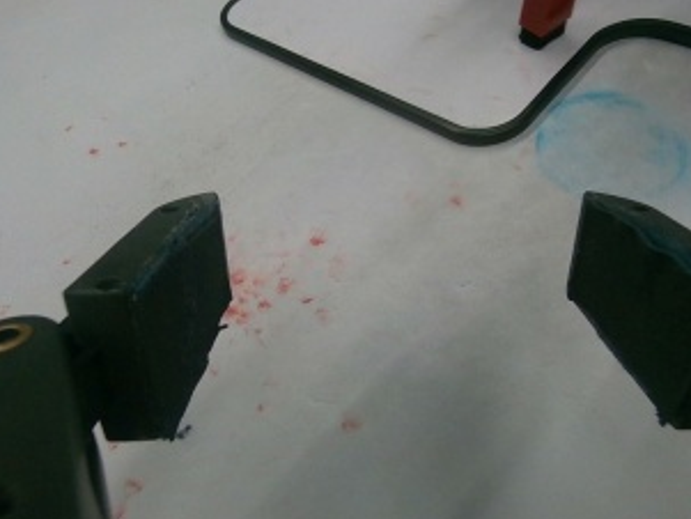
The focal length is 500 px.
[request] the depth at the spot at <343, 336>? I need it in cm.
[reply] about 13.9cm
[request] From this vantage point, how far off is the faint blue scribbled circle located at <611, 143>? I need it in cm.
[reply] about 15.4cm
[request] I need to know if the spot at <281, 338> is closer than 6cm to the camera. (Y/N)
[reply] N
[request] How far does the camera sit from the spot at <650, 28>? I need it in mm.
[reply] about 173mm
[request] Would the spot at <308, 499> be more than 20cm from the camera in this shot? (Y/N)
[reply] N
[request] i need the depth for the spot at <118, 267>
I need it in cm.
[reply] about 8.1cm
